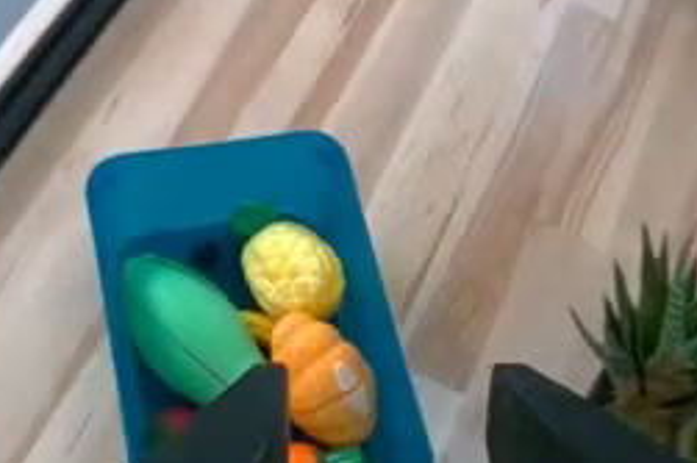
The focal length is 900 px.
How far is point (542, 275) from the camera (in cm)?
50.8
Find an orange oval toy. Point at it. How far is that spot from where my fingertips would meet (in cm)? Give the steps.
Where the fingertips would meet: at (406, 412), depth ≈ 11.0 cm
Orange oval toy: at (331, 389), depth ≈ 40.9 cm
Ahead = object depth - fingertip depth = 40.9 - 11.0 = 29.9 cm
Right of the fingertips ≈ -0.6 cm
Down from the fingertips ≈ 4.2 cm
Straight-line distance = √(ahead² + right² + down²) = √(29.9² + (-0.6)² + 4.2²) = 30.2 cm
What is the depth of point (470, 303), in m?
0.493
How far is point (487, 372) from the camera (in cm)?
47.7
